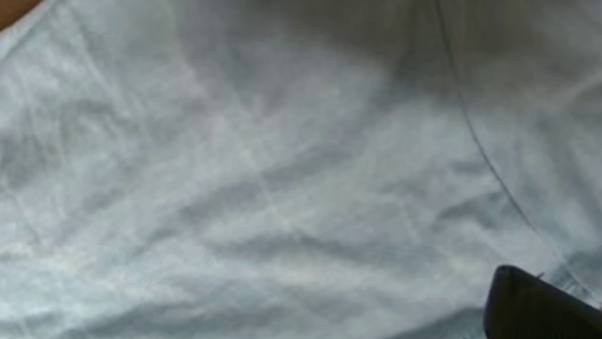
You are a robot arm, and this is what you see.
the spot at 469,229 z-depth (cm): 19.6
the spot at 117,35 compared to the spot at 518,315, nearer: spot at 518,315
camera range to the spot at 175,134 (cm): 20.0
